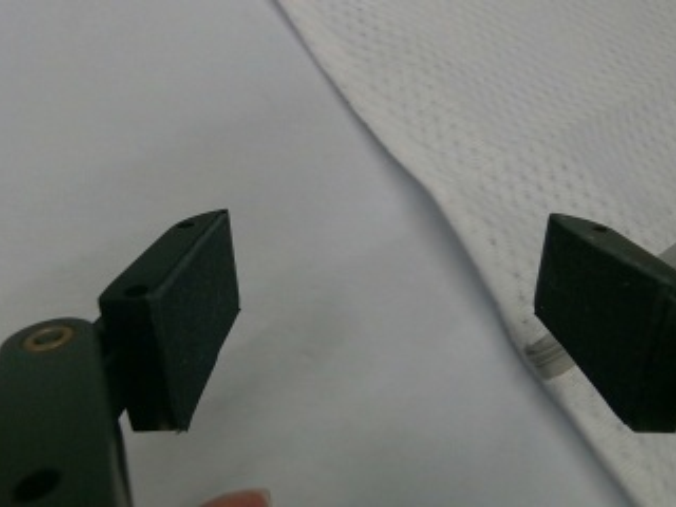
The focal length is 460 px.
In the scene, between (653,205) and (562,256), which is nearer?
(562,256)

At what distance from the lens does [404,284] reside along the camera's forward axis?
15.5 centimetres

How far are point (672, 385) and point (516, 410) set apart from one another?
72 mm

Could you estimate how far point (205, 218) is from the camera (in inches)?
3.86

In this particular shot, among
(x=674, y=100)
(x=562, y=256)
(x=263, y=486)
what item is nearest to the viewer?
(x=562, y=256)

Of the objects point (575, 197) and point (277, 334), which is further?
point (575, 197)

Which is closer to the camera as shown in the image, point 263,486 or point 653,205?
point 263,486

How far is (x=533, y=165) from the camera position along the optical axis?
0.187 m

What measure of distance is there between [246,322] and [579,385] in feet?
0.363

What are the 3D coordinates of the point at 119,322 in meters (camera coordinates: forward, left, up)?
(0.072, 0.034, -0.011)

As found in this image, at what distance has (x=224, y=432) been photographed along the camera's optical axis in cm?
12.7

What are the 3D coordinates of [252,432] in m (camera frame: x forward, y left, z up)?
(0.128, 0.024, -0.050)

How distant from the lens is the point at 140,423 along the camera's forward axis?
78 millimetres

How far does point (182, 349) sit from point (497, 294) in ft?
0.370

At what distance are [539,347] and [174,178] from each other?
13.6cm

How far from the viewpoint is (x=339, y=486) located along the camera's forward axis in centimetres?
12.5

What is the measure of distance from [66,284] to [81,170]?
4.1cm

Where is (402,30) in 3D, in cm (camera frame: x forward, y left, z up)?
(20.9, -3.0, 10.3)

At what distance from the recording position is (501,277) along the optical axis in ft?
0.527

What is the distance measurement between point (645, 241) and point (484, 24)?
0.418ft

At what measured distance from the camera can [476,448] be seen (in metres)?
0.135

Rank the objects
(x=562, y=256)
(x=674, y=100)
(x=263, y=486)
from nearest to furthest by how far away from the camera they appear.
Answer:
(x=562, y=256), (x=263, y=486), (x=674, y=100)

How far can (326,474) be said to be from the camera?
12.6 cm
